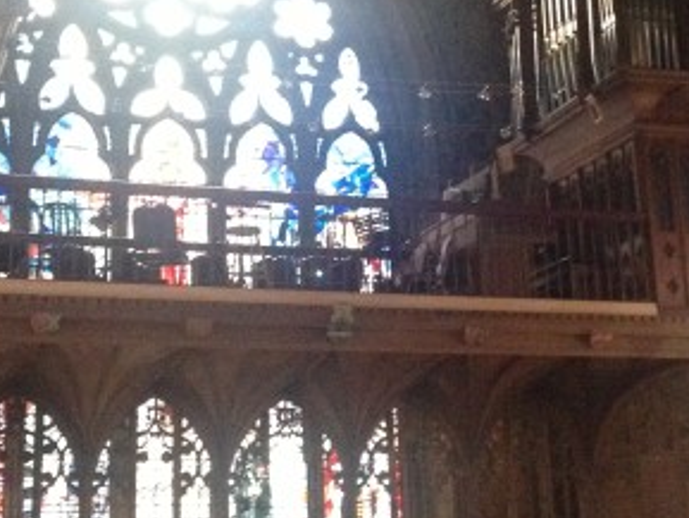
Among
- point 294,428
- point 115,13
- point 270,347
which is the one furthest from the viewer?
point 115,13

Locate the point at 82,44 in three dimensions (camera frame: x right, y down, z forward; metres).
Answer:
(-2.83, -2.32, 16.30)

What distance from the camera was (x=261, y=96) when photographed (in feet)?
55.3

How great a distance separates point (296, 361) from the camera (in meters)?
13.0

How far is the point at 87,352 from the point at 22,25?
4.84 m

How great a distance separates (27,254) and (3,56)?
384 cm

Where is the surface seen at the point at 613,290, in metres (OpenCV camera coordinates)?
(2.28, 0.26, 12.98)

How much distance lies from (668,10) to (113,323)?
563cm

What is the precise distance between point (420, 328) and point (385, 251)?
65.1 inches

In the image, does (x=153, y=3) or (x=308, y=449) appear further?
(x=153, y=3)

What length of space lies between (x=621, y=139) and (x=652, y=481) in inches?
118

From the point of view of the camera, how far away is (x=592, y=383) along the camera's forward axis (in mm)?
13849

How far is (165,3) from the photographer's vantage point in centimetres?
1679

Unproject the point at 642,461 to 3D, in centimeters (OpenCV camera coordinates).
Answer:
(263, 178, 1360)

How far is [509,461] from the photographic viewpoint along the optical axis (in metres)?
13.9

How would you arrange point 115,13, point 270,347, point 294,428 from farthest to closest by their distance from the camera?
point 115,13 > point 294,428 > point 270,347

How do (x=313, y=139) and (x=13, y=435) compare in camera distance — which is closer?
(x=13, y=435)

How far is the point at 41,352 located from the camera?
1220 cm

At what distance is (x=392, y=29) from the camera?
17203 millimetres

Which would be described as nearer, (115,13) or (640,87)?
(640,87)

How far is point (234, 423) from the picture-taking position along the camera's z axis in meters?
13.2

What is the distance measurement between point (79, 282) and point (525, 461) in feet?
16.0

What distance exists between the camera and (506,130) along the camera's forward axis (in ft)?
50.2
